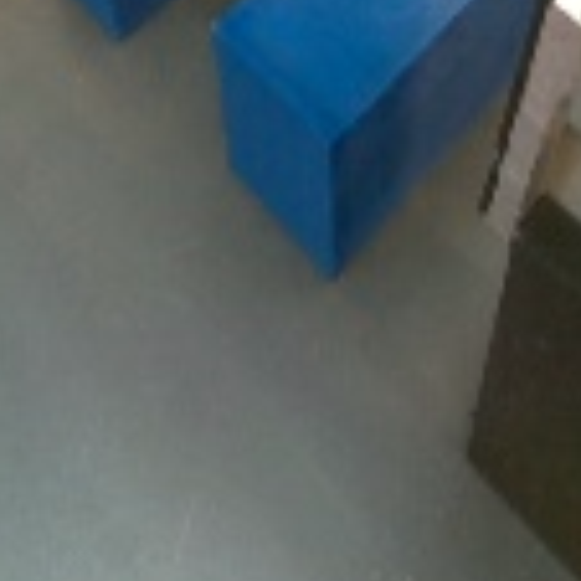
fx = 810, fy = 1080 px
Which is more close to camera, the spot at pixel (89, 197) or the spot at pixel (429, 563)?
The spot at pixel (429, 563).
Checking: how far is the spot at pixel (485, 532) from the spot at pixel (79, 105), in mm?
107mm.
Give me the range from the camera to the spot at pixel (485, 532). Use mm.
132mm.
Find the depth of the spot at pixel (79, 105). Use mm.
175mm.
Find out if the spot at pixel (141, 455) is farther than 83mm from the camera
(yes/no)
Yes.
